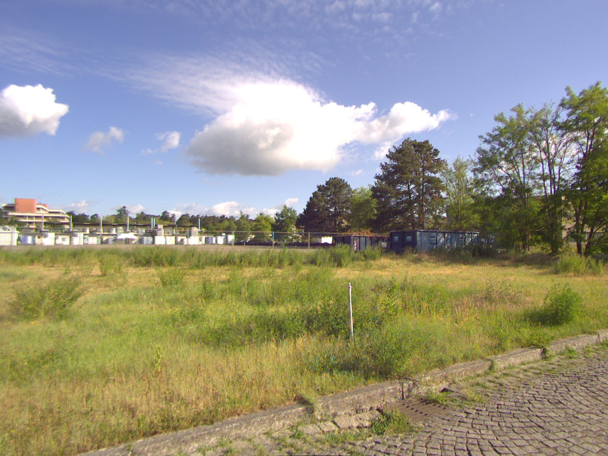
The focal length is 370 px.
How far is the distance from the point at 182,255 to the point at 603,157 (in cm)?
2219

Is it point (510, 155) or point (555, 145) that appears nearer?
point (555, 145)

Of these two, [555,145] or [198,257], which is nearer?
[198,257]

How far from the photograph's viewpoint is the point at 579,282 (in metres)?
11.0

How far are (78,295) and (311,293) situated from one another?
17.4 ft

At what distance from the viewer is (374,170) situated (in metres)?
65.4

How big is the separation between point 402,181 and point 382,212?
14.2 m

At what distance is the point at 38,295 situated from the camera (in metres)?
6.92

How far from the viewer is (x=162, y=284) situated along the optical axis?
30.5ft

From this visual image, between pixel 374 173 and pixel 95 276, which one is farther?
pixel 374 173

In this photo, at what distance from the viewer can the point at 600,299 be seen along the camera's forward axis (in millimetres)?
7416

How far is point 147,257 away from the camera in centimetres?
1759

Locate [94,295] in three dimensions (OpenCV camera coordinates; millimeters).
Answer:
(-4828, 1502, 8804)

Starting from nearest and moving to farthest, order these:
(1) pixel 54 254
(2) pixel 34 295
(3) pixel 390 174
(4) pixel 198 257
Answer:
(2) pixel 34 295 < (4) pixel 198 257 < (1) pixel 54 254 < (3) pixel 390 174

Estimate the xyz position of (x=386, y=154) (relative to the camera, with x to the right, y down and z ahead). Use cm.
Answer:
(1495, -1274, 6736)

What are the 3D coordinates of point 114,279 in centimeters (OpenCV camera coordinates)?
(-574, 151, 1159)

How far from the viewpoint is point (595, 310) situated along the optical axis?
6.60 m

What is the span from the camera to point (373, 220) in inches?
2506

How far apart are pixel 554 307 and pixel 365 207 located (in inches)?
2865

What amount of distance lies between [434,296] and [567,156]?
22.8m

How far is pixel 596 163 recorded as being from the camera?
19.7 meters

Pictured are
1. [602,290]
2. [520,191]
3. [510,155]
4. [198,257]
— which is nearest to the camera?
[602,290]

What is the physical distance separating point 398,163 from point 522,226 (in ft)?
129
